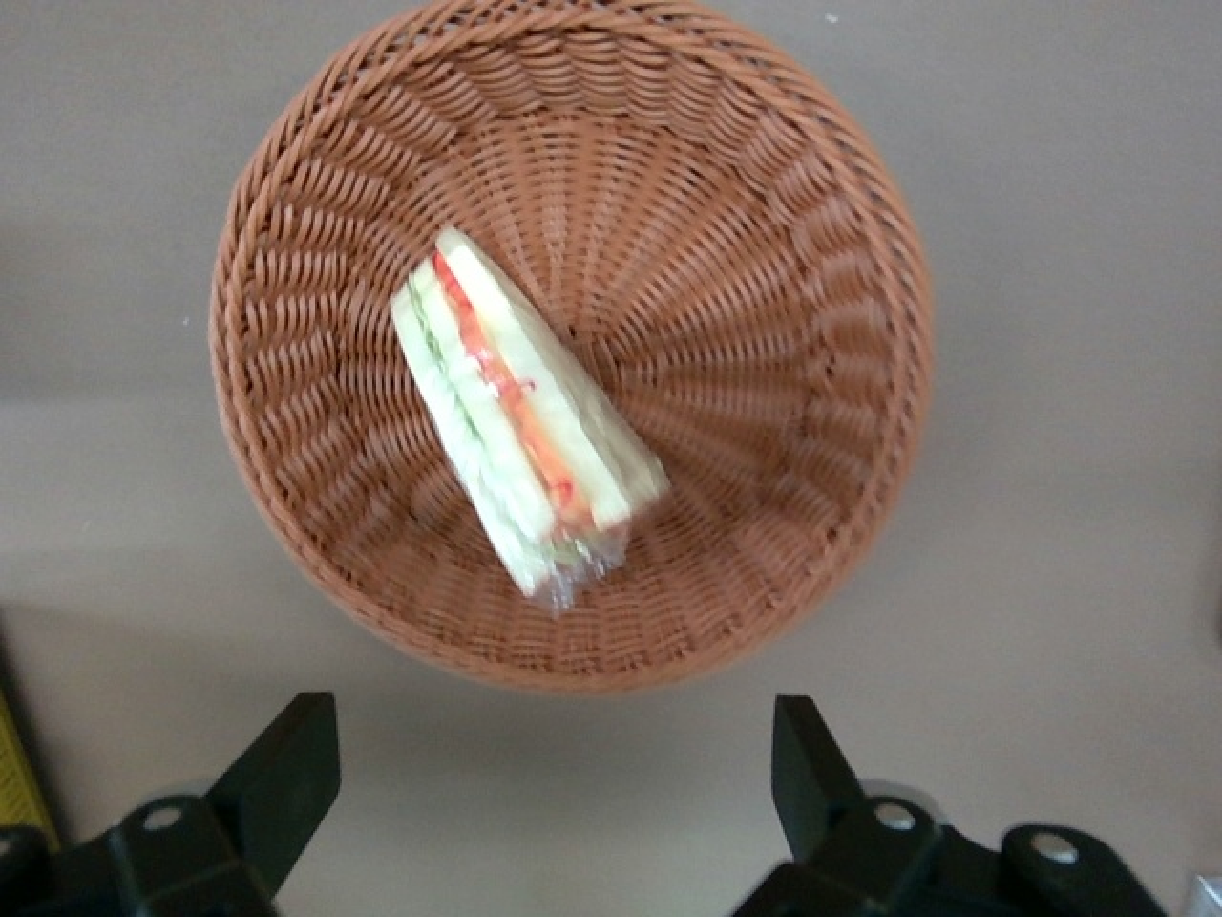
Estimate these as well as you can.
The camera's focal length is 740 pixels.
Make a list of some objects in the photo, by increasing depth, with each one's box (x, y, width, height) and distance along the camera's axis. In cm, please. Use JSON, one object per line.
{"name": "wrapped sandwich", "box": [391, 229, 277, 380], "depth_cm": 25.0}
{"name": "brown wicker basket", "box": [212, 0, 720, 693], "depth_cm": 32.1}

